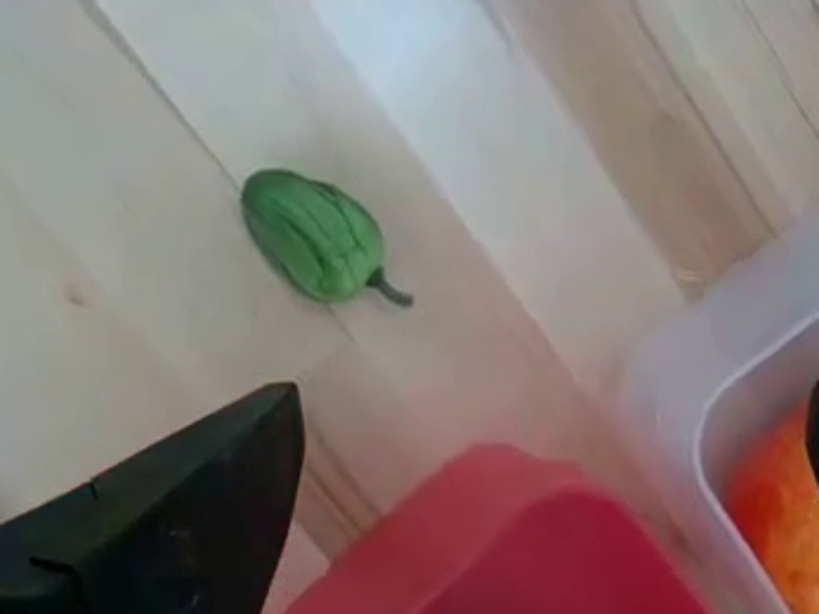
To bring the red bin at (525, 591) over to the small green vegetable, does the robot need to move it down or up in the image? up
Assess: is the small green vegetable too wide for a finger spread of 0.06 meters? no
Which side is the red bin at (525, 591) on compared to the small green vegetable in the image, right or left? right
